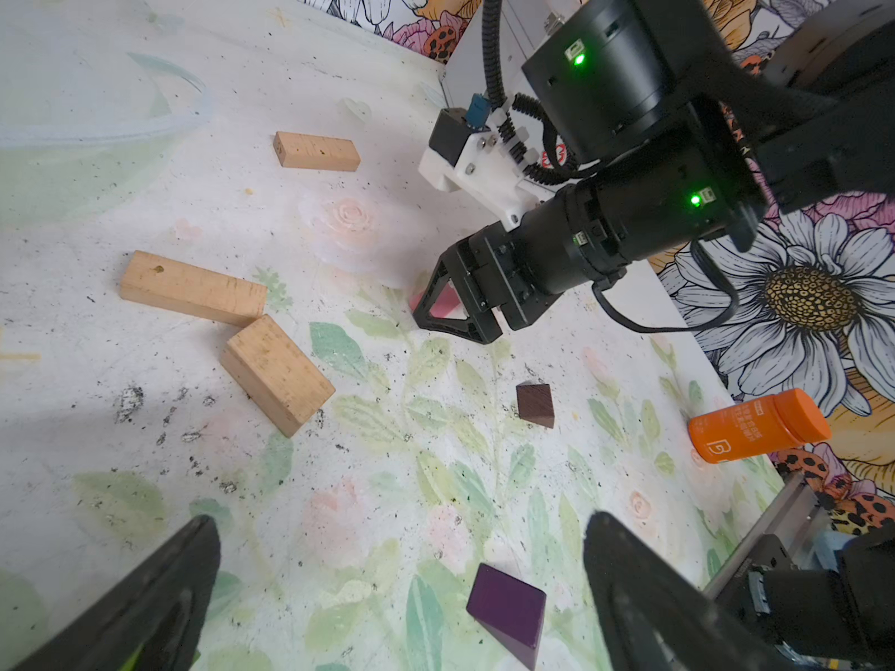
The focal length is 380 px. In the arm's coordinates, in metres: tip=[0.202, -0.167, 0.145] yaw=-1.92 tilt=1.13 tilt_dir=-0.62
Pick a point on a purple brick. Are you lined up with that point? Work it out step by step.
Purple brick: pixel (505, 604)
Where the gripper would land if lowered straight down: (273, 570)
Offset right in the picture ≈ 0.138 m
Offset up in the picture ≈ -0.017 m
Picture right, in the arm's axes = (cos(yaw), sin(yaw)) = (cos(-1.92), sin(-1.92)) = (-0.342, -0.940)
Picture up, in the arm's axes = (-sin(yaw), cos(yaw)) = (0.940, -0.342)
Move = offset right × picture right + offset up × picture up = 0.138 × (-0.342, -0.940) + (-0.017) × (0.940, -0.342) = (-0.063, -0.124) m
New position = tip + move = (0.202, -0.167) + (-0.063, -0.124) = (0.139, -0.291) m
Length of the move = √((-0.063)² + (-0.124)²) = 0.139 m
Lined up (within 0.02 m)? 0.139 ≥ 0.02, so no
